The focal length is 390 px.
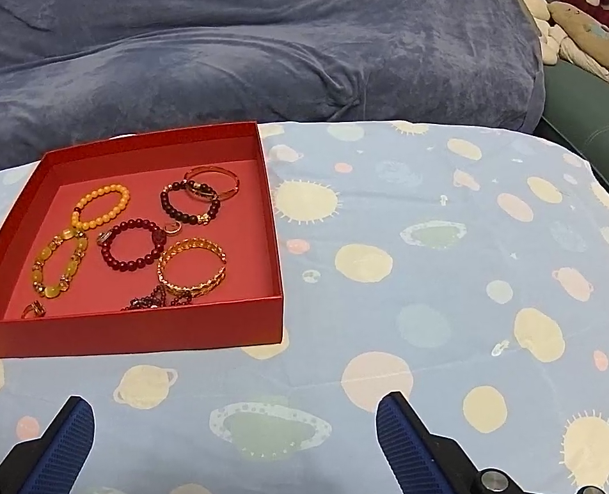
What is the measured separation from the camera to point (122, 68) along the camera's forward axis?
0.832 m

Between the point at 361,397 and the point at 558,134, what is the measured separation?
3.534ft

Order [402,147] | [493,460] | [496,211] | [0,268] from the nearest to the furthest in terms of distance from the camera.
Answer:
[493,460]
[0,268]
[496,211]
[402,147]

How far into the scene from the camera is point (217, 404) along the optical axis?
0.231m

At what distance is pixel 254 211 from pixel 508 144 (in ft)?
1.305

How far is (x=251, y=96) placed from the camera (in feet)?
2.794

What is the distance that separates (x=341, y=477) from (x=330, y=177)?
0.293 metres

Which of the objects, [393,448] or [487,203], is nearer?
[393,448]

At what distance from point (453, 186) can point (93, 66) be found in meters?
0.941

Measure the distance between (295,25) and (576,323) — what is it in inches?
42.88

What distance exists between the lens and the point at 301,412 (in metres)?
0.231

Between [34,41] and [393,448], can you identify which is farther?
[34,41]

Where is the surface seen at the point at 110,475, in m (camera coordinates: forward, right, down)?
(0.188, -0.113, 0.136)

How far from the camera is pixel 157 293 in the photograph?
288mm

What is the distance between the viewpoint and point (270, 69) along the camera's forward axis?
0.848m

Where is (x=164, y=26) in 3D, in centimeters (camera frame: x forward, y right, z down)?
(103.4, -39.3, -69.6)

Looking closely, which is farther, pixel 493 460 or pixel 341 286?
pixel 341 286

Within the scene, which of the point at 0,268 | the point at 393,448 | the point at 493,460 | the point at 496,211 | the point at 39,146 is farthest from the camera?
the point at 39,146

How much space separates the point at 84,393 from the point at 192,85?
75.8 centimetres

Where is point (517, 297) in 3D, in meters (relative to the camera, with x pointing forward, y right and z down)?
(0.307, 0.186, 0.037)

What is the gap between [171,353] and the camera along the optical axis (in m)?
0.255

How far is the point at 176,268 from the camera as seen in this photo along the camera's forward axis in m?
0.312

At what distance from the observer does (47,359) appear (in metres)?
0.240
